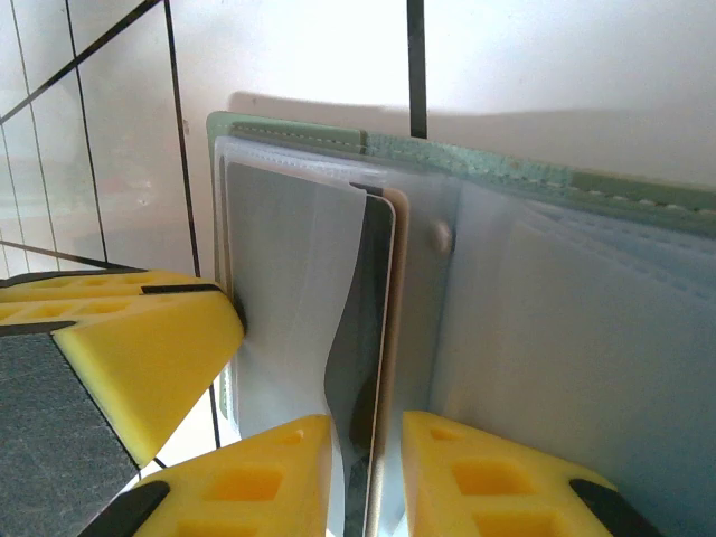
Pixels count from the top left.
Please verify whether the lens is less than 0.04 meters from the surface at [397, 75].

no

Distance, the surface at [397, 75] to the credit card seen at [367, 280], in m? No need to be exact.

about 0.04 meters

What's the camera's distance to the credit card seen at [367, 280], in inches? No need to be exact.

about 3 inches

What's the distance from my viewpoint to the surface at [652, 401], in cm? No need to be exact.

about 6 centimeters

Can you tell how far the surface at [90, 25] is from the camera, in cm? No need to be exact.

about 19 centimeters

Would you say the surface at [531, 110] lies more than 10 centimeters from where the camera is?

no

